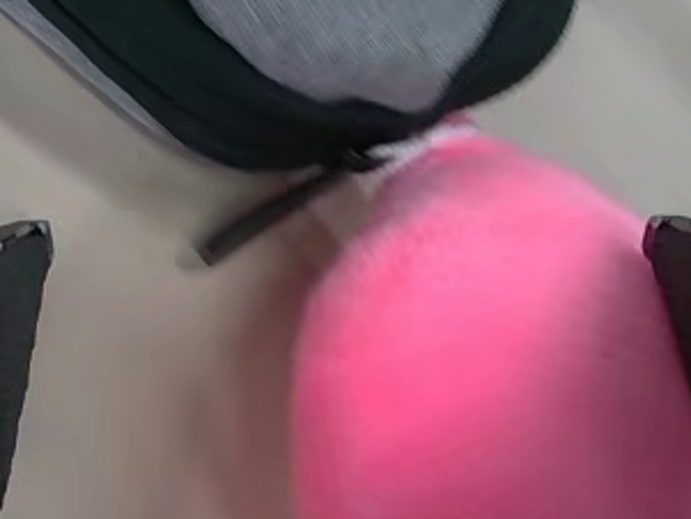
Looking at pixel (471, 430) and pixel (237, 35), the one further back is pixel (237, 35).
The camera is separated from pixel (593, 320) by 9.9 centimeters.
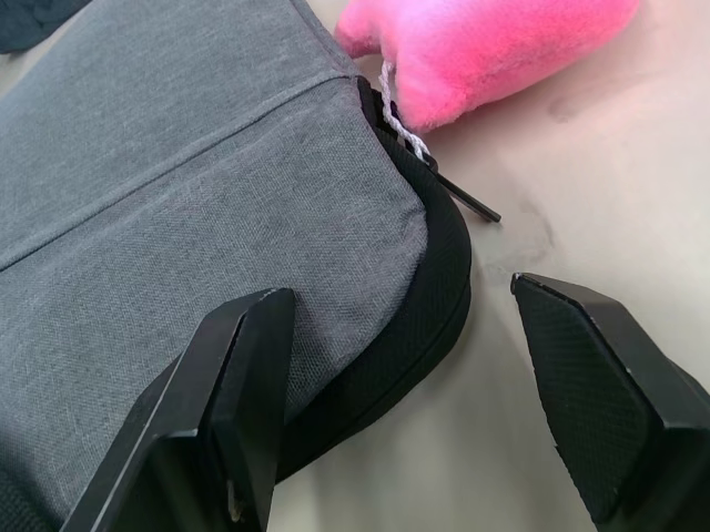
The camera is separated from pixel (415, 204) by 11.2 centimeters.
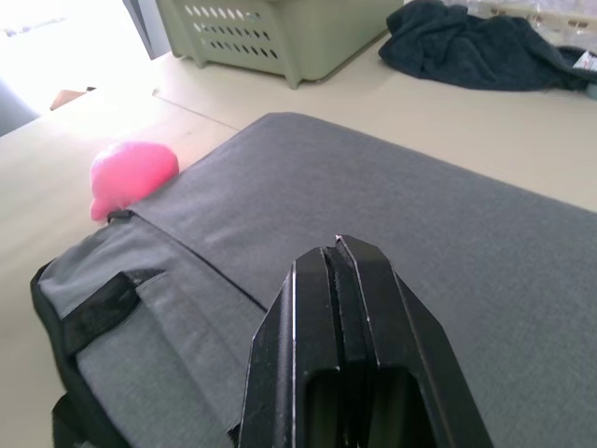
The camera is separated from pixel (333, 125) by 35.7 centimeters.
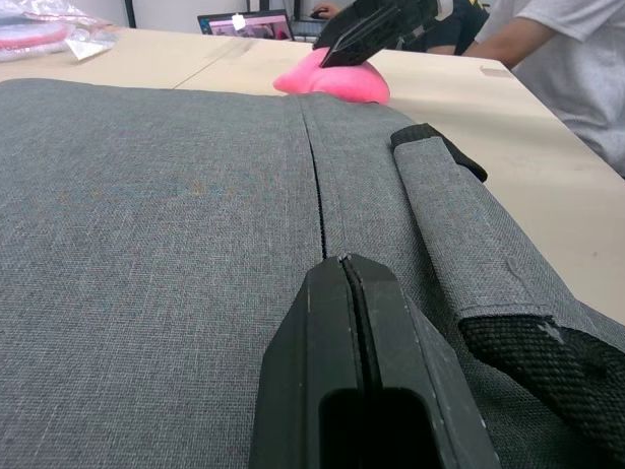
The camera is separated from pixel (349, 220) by 12.4 centimeters.
